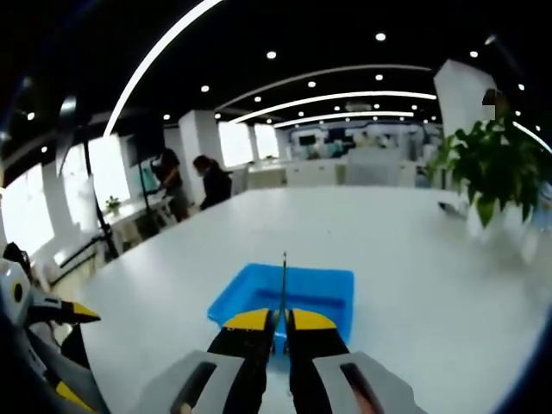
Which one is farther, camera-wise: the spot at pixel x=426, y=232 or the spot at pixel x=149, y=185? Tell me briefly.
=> I'd go with the spot at pixel x=149, y=185.
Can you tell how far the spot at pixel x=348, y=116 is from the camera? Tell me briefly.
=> Depth: 4.53 m.
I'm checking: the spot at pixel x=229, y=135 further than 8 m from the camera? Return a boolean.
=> False
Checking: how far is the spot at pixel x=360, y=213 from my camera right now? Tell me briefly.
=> Roughly 0.56 m from the viewpoint.
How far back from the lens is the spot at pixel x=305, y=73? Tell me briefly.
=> Looks like 2.64 m.
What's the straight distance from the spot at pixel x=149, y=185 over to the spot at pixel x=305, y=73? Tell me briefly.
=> The distance is about 3.26 m.
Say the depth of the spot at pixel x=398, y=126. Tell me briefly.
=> 3.98 m, roughly.
